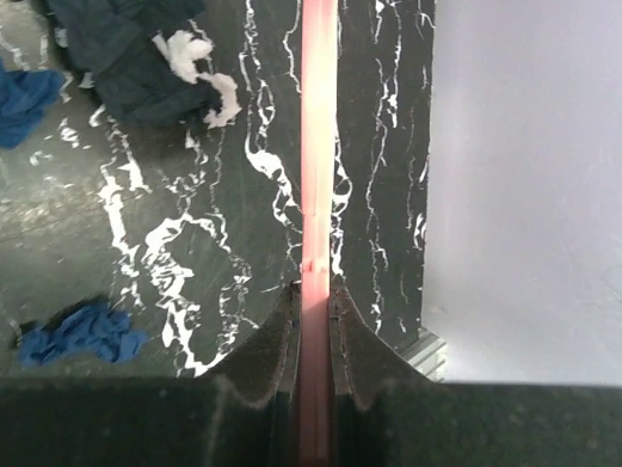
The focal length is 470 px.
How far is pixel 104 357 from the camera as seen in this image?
0.255 m

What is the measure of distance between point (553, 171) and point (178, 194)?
0.939 feet

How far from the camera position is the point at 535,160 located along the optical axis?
374mm

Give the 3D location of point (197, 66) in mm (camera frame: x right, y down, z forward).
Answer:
(-63, -92, 260)

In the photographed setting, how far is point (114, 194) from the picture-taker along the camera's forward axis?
25.0 cm

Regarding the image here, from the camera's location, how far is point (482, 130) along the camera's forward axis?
1.311ft

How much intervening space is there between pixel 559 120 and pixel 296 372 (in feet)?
1.136

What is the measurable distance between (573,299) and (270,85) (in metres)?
0.306

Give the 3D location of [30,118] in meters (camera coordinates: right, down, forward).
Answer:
(-0.123, -0.050, 0.206)

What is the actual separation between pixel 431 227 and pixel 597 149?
0.563 ft

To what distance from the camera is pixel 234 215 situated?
30.5 centimetres

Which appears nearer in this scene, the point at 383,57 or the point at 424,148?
the point at 383,57

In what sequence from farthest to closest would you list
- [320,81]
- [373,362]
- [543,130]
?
[543,130]
[320,81]
[373,362]

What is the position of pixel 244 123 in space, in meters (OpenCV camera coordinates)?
(-0.041, -0.068, 0.290)

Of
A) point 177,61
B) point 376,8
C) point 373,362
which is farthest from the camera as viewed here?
point 376,8

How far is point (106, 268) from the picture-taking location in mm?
260

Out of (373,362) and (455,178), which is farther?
(455,178)

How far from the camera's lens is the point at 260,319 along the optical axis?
1.141ft

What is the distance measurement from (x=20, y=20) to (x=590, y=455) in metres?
0.248

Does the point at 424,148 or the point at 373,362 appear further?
the point at 424,148

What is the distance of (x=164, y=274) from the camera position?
28.4 cm

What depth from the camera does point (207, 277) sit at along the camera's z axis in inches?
12.03

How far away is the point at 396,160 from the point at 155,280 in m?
0.222
